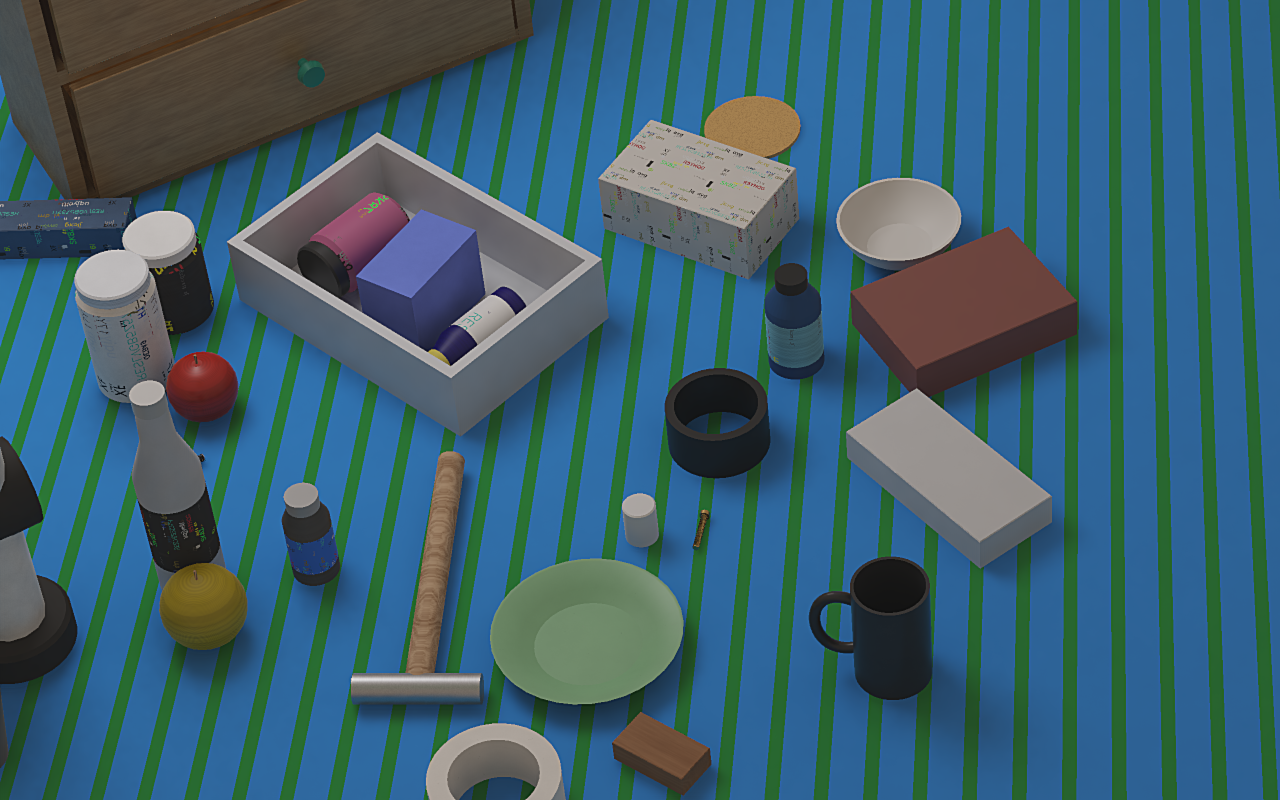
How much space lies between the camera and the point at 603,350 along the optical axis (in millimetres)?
3234

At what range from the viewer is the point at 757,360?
3208 millimetres

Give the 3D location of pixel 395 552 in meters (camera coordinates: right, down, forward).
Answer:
(-0.217, 0.135, 3.071)

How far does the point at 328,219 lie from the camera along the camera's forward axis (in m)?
3.355

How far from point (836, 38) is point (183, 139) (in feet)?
2.202

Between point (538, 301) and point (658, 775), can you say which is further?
point (538, 301)

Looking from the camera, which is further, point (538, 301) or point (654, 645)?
point (538, 301)

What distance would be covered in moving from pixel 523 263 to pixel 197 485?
1.548 ft

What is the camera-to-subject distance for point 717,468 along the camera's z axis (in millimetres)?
3095

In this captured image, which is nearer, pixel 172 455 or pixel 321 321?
pixel 172 455

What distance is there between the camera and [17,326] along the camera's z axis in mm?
3323

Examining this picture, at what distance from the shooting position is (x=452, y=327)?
3.208 m

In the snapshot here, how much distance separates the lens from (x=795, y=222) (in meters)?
3.338

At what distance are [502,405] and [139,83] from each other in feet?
1.639

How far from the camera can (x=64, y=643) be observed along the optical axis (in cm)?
299.8

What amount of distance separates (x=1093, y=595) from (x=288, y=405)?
77.4 cm

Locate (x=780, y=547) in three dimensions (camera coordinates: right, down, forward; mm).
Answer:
(123, 129, 3038)
